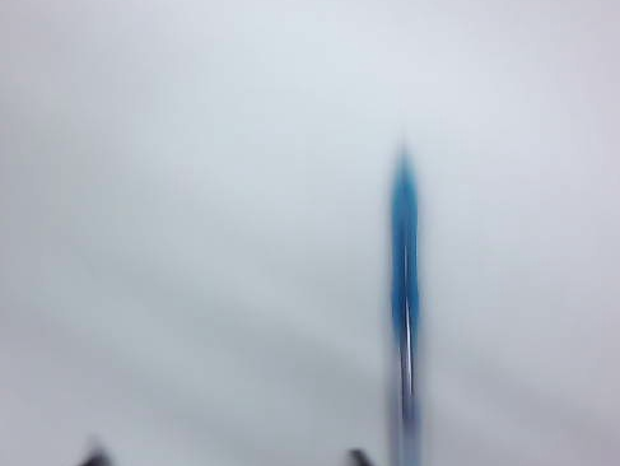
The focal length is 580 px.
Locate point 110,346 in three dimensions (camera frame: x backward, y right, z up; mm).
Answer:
(-237, -83, -47)

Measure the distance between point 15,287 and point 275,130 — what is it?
0.421 feet

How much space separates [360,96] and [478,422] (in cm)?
13.0

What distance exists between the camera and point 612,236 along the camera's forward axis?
0.211 m

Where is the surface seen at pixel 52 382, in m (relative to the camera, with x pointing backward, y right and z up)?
(-0.241, -0.109, -0.063)

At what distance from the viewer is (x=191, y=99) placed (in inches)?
8.76

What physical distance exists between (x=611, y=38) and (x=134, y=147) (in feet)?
0.581

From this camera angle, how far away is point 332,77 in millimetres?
215

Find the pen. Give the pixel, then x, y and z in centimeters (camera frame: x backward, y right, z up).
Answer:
(405,339), at (-22.1, 3.6, -4.0)

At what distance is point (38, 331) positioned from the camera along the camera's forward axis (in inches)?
9.44

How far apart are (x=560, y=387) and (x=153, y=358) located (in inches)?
6.18

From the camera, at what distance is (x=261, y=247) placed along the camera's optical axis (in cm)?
22.6

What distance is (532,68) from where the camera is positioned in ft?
0.681

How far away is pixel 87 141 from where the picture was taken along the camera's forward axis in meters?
0.229

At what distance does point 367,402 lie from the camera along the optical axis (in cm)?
22.6
